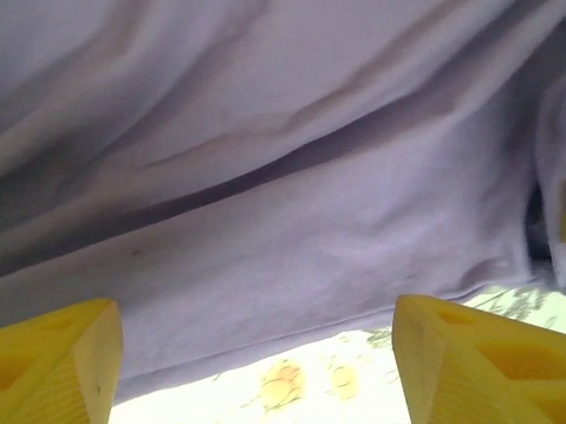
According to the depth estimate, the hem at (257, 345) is 18.0 centimetres from the camera.
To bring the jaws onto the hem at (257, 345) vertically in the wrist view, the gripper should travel 7.6 centimetres down.
